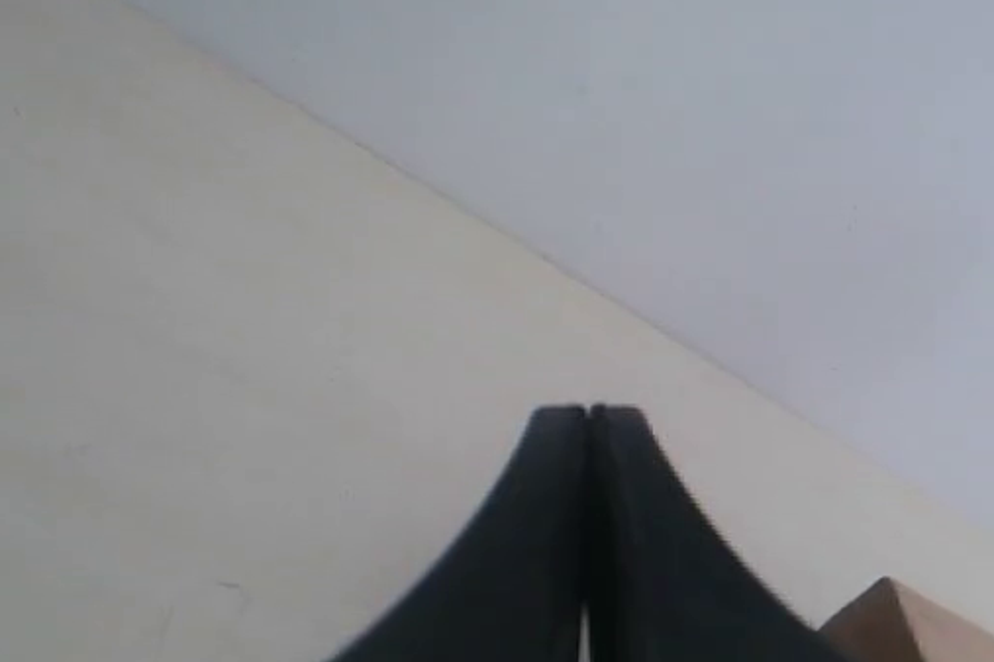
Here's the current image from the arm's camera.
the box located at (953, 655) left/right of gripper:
right
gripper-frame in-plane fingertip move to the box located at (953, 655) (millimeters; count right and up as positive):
151, -241
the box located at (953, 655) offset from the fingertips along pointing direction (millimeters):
216
